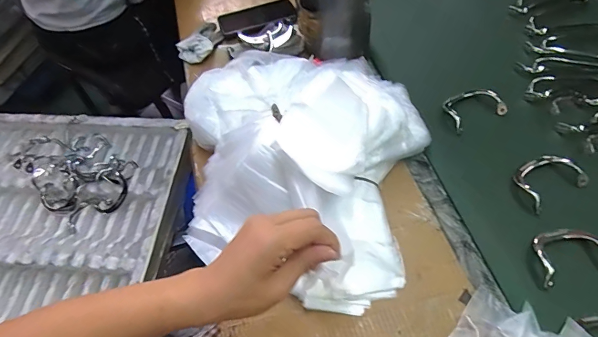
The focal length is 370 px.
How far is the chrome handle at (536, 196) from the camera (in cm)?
54.0
